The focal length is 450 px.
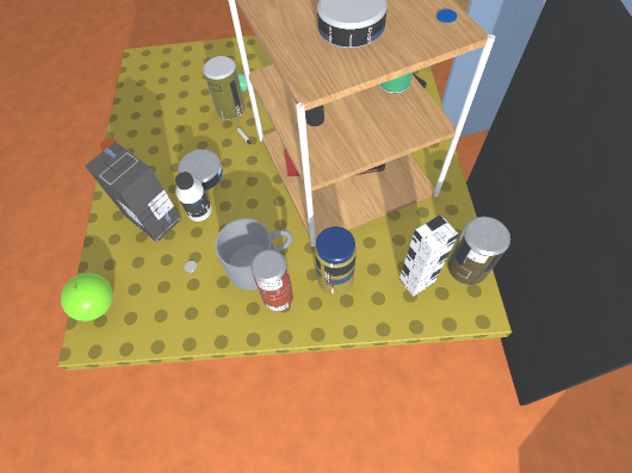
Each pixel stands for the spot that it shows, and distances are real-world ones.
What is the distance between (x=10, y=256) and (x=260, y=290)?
1671 millimetres

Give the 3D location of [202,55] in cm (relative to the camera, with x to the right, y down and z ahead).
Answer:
(-28.0, -44.7, 107.0)

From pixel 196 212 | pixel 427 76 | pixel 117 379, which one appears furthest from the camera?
pixel 117 379

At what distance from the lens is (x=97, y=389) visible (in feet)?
5.141

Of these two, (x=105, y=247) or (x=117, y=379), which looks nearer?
(x=105, y=247)

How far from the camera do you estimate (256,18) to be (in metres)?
0.585

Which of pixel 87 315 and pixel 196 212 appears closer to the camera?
pixel 87 315

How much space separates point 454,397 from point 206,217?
1.108 metres

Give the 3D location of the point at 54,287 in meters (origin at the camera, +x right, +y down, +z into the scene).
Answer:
(-1.058, 0.207, 1.758)

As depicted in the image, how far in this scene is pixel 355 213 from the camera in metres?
0.826

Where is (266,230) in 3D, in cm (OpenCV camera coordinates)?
(-8.1, -1.0, 72.4)

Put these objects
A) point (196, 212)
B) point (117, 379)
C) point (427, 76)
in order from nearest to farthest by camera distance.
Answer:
1. point (196, 212)
2. point (427, 76)
3. point (117, 379)

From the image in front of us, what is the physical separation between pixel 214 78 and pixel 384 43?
16.88 inches

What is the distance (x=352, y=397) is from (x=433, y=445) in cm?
28.6

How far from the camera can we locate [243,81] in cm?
97.3

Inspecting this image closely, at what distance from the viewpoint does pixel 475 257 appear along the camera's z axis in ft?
2.228

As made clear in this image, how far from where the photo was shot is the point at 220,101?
0.915 m

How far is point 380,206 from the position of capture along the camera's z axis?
832 millimetres

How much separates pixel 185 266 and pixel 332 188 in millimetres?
310

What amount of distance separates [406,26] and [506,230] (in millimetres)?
326

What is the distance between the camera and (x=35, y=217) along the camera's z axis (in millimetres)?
1923

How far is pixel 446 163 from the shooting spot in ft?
2.498

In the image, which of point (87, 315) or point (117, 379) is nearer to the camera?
point (87, 315)
